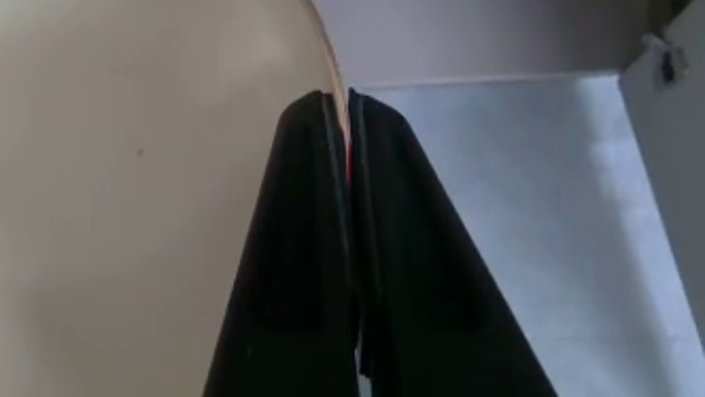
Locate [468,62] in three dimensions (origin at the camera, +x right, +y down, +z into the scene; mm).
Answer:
(101, -121, 622)

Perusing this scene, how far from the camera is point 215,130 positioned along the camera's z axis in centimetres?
15.0

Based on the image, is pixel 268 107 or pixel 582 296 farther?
pixel 582 296

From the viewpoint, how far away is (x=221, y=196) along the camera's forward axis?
0.15m

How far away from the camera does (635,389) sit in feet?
2.33

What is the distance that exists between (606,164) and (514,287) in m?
0.15

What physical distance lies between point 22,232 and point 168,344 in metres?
0.04

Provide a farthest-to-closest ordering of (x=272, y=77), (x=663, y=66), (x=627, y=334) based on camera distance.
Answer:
1. (x=627, y=334)
2. (x=663, y=66)
3. (x=272, y=77)

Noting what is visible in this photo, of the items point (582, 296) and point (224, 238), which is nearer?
point (224, 238)

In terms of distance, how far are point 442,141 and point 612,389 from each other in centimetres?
28.8

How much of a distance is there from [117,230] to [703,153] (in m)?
0.45

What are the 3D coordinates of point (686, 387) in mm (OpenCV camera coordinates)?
(313, 177, 707)

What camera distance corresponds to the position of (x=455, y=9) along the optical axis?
2.042 feet

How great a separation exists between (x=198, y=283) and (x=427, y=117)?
1.978 ft

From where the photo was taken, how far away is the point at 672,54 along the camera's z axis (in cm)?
50.5

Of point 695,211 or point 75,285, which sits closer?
point 75,285

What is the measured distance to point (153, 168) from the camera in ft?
0.50

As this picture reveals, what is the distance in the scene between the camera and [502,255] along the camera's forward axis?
72.4 cm

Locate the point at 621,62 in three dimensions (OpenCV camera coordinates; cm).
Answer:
(22.7, -11.7, 60.8)

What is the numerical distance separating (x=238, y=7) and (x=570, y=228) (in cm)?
62.4

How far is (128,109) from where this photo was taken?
15.3 centimetres

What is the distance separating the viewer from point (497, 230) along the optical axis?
0.72 meters

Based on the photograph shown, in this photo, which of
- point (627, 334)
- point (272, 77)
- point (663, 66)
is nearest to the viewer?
point (272, 77)
